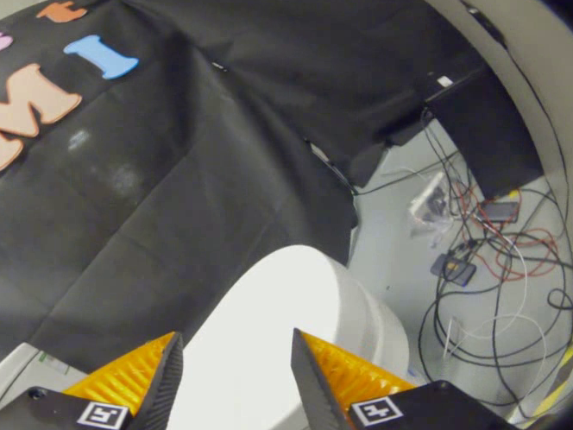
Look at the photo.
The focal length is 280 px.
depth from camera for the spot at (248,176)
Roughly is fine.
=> 35 in
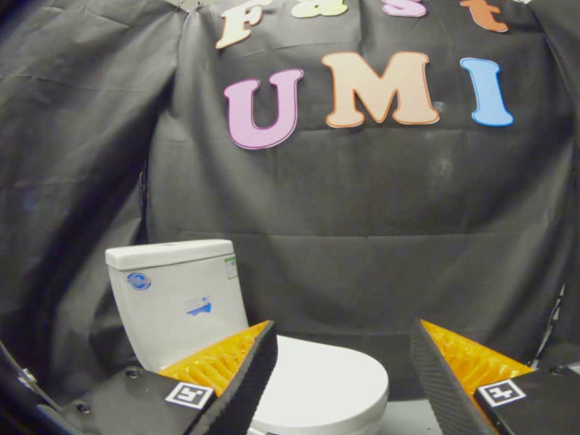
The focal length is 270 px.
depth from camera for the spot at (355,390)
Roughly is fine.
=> 15 in
